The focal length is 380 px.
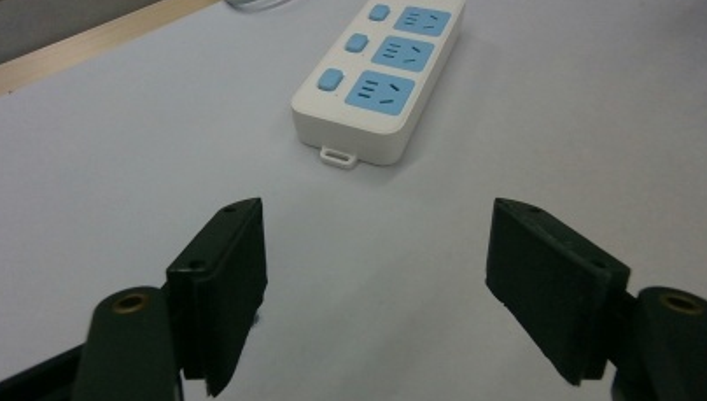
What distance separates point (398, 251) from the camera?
198 mm

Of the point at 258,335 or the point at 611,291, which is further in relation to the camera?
the point at 258,335

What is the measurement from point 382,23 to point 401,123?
10.4 centimetres

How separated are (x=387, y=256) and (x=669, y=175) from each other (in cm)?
17.0

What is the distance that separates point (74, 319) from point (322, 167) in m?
0.151

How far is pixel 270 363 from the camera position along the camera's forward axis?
167 millimetres

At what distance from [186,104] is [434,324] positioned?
0.227 meters

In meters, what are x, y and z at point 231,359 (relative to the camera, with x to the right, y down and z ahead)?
(-0.024, 0.032, 0.075)

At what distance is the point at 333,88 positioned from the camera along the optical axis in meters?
0.231

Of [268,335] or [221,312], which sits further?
[268,335]

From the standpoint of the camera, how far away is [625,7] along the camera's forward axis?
0.326 m

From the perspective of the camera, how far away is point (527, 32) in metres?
0.311

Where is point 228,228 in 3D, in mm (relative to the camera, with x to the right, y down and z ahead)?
(-28, 6, 84)

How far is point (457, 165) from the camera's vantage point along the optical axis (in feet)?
0.756

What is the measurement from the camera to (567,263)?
7.4cm

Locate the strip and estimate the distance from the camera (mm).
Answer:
[380,70], 241 mm

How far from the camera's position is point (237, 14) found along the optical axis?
347 mm
